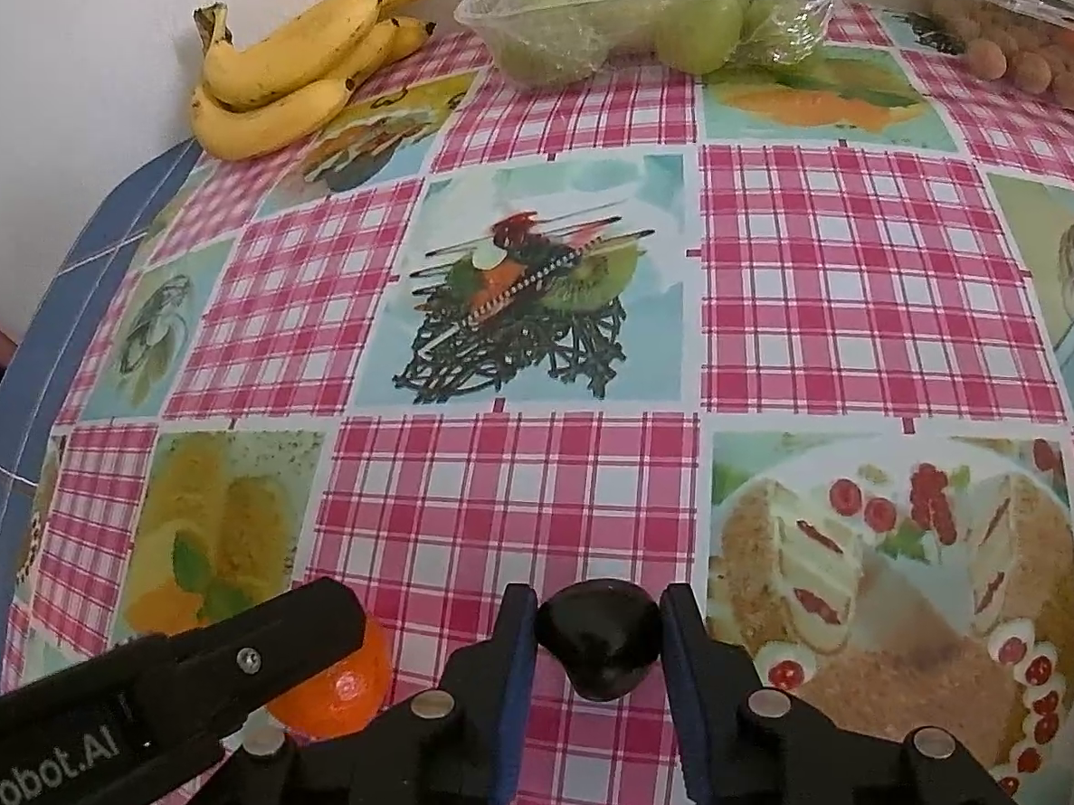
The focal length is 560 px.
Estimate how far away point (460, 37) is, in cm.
30.4
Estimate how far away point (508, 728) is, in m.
0.076
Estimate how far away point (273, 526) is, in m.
0.170
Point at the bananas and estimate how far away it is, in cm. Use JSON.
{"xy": [297, 68], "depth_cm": 24.8}
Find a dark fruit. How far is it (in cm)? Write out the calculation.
Pixel: (597, 638)
Endpoints: (562, 665), (651, 597)
Size in pixels = √((651 - 562)² + (665 - 597)²) = 112 px
Real size ≈ 2.3 cm
Depth = focal length · real size / size in pixels = 560 · 2.3 / 112 = 11.5 cm
